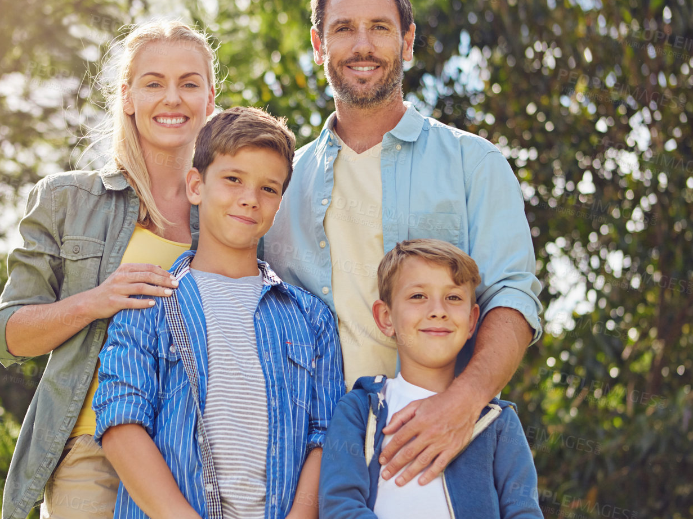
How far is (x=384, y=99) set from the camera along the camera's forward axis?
2454 millimetres

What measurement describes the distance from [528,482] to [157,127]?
1.41 meters

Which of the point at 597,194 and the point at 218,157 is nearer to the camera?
the point at 218,157

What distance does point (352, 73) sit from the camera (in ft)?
8.04

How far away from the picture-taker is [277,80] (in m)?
4.51

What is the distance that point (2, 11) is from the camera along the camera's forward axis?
6.33m

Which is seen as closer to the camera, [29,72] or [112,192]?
[112,192]

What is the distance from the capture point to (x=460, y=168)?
7.71 ft

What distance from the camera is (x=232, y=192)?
2083mm

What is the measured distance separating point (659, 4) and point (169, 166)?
3.12m

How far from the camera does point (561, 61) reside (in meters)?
4.60

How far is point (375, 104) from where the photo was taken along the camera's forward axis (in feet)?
8.04

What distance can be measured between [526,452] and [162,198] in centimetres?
124

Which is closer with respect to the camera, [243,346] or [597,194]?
[243,346]

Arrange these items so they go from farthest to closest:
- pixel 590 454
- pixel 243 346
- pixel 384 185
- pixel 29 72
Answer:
pixel 29 72, pixel 590 454, pixel 384 185, pixel 243 346

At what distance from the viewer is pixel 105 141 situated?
2.72 m

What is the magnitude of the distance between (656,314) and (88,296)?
3.35m

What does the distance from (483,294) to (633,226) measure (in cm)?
254

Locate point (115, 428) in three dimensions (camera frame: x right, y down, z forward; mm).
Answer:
(-521, 382, 1829)

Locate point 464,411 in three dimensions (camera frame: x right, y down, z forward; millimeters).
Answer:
(276, 356, 1938)

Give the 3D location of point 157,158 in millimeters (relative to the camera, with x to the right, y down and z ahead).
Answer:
(-567, -305, 2455)

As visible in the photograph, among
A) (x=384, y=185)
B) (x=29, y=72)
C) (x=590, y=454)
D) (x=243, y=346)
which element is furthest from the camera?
(x=29, y=72)

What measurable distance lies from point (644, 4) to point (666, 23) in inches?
6.4
